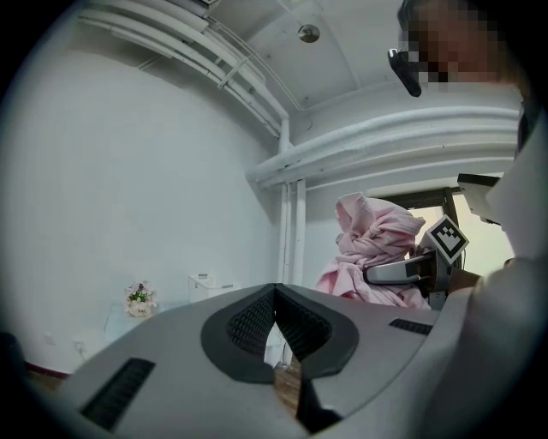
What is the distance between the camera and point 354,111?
1332 millimetres

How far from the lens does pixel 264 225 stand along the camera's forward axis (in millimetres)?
1777

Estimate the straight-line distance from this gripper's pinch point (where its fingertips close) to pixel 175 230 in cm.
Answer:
108.6

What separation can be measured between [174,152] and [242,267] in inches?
52.12

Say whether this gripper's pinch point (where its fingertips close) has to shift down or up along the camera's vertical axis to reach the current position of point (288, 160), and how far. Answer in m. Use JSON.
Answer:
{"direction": "up", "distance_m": 0.637}

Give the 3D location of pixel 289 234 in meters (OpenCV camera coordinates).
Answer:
(0.164, 0.162, 1.447)

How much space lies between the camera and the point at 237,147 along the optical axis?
147.9cm

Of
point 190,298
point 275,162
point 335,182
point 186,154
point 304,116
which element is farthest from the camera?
point 304,116

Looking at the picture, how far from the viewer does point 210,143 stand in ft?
3.823

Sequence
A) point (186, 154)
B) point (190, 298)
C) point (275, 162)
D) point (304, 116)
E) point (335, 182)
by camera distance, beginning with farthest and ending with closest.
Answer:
1. point (304, 116)
2. point (335, 182)
3. point (275, 162)
4. point (186, 154)
5. point (190, 298)

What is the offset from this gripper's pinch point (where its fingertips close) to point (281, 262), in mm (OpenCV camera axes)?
(57, 418, 1276)

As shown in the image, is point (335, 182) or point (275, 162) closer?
point (275, 162)

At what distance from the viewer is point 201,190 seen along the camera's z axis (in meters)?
1.082

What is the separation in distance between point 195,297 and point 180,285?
17.9cm

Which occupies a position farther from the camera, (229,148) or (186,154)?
(229,148)

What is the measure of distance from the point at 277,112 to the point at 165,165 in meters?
1.466

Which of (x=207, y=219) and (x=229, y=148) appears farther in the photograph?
(x=229, y=148)

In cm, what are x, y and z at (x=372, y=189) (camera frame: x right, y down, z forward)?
(111.6, -34.8, 125.4)

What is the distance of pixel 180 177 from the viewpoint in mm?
919

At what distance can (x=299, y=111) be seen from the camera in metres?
1.755

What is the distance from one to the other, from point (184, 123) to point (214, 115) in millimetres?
445

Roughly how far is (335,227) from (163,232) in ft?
5.446

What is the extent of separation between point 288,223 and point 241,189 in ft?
2.257

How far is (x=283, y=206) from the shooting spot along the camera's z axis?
1563 mm

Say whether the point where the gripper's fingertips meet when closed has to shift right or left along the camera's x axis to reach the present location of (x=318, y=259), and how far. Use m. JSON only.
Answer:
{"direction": "right", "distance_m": 0.512}

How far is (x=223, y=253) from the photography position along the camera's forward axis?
1.203m

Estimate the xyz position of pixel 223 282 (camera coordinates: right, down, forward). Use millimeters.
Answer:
(-507, 614, 1150)
